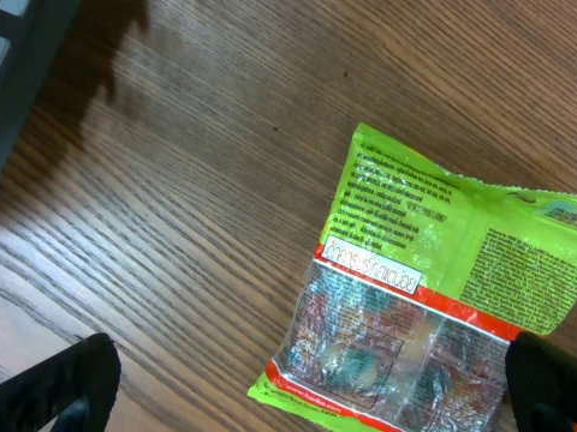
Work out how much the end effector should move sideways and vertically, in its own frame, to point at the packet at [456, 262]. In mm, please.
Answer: Move 68 mm right and 30 mm down.
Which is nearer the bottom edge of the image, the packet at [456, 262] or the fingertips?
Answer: The fingertips are nearer the bottom of the image than the packet at [456, 262].
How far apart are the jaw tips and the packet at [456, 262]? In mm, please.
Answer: My estimate: 116 mm.
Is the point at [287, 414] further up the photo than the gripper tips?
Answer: No.
